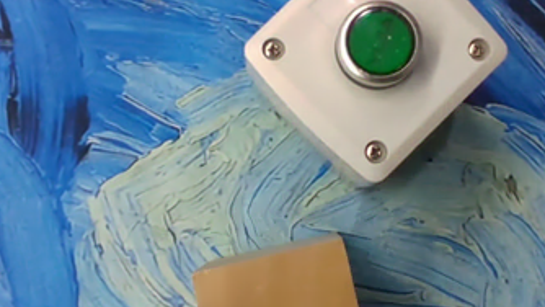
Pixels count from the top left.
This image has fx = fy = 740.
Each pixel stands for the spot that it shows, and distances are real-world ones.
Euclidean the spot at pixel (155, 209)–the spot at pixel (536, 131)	0.174 m
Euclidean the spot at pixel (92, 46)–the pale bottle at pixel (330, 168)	not in this picture
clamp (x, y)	not in the image
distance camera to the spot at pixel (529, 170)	0.328 m
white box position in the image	(374, 51)
